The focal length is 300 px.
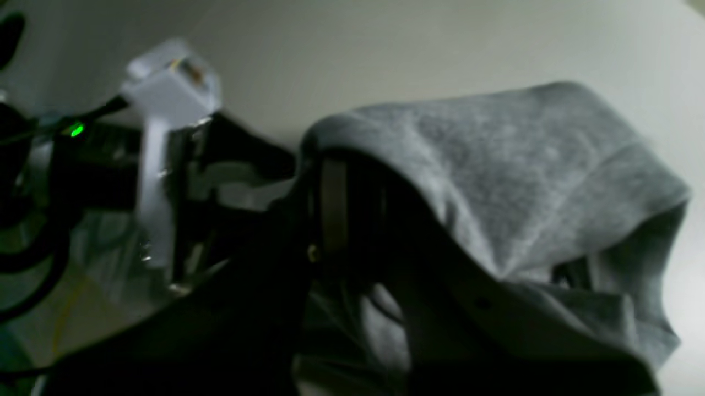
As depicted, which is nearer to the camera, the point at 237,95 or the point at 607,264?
the point at 607,264

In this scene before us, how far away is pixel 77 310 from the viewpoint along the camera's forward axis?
27.1 centimetres

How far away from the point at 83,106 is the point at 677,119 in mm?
552

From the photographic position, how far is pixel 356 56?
28.6 cm

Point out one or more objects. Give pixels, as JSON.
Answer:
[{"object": "T-shirt", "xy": [496, 181]}]

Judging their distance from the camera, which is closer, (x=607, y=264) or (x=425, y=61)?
(x=607, y=264)

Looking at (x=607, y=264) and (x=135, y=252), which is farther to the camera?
(x=135, y=252)

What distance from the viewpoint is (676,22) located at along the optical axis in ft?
0.824

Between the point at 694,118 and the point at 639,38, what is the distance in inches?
3.16

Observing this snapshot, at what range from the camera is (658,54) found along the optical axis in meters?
0.248

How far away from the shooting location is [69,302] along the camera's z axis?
0.274 m

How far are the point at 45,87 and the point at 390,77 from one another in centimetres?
38.0

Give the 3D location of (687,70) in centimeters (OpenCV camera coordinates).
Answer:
(27.4, -10.6, 24.2)

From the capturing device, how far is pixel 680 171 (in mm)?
226

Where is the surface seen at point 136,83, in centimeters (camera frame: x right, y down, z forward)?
(-9.7, -5.1, 13.4)

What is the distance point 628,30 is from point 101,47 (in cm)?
52.1

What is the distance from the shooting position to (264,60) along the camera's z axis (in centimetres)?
29.9

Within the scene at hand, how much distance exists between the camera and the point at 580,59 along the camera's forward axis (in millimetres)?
256
